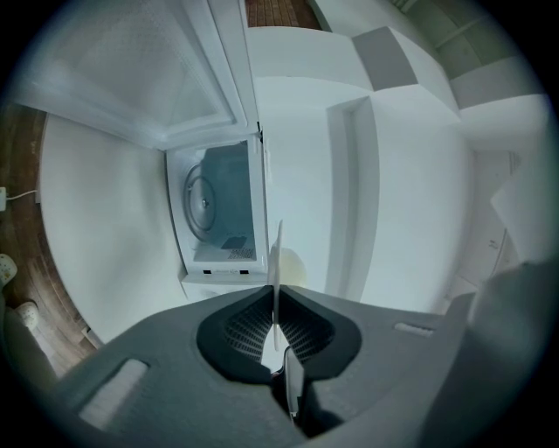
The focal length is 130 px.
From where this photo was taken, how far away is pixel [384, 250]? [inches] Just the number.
21.4
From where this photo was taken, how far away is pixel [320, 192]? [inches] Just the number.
24.6
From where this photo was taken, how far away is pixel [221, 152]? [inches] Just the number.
15.8
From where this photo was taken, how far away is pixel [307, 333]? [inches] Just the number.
2.7
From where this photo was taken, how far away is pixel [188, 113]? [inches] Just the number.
5.9
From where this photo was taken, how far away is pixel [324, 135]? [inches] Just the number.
22.1
